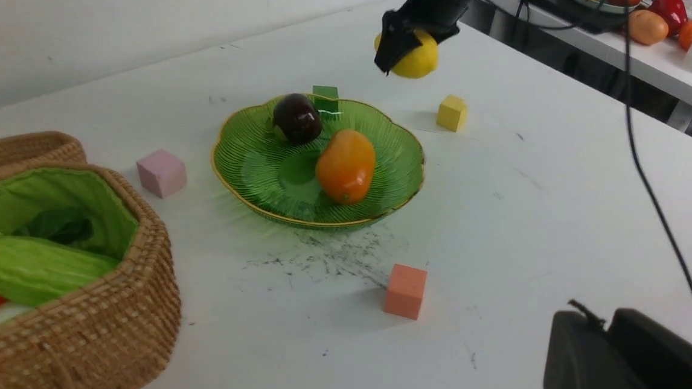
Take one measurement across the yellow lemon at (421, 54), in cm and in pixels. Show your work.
Real size ≈ 5.6 cm
Edge pixels: (408, 78), (432, 37)
Apparent size = √((432 − 408)² + (78 − 37)²) = 48 px
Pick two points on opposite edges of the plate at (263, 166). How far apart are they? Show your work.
Real size ≈ 24.4 cm
Edge pixels: (214, 147), (424, 177)
Apparent size = √((424 − 214)² + (177 − 147)²) = 212 px
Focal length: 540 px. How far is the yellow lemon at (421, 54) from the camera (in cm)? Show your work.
Distance from the camera = focal length × real size / apparent size = 540 × 5.6 / 48 = 63.0 cm
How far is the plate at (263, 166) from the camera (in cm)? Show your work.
Distance from the camera = focal length × real size / apparent size = 540 × 24.4 / 212 = 62.2 cm
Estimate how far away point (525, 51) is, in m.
1.25
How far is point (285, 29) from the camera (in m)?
0.94
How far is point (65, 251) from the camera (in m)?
0.43
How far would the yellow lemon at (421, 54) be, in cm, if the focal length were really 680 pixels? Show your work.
Distance from the camera = focal length × real size / apparent size = 680 × 5.6 / 48 = 79.3 cm
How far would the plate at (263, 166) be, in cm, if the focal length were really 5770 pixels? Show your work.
Distance from the camera = focal length × real size / apparent size = 5770 × 24.4 / 212 = 664.1 cm
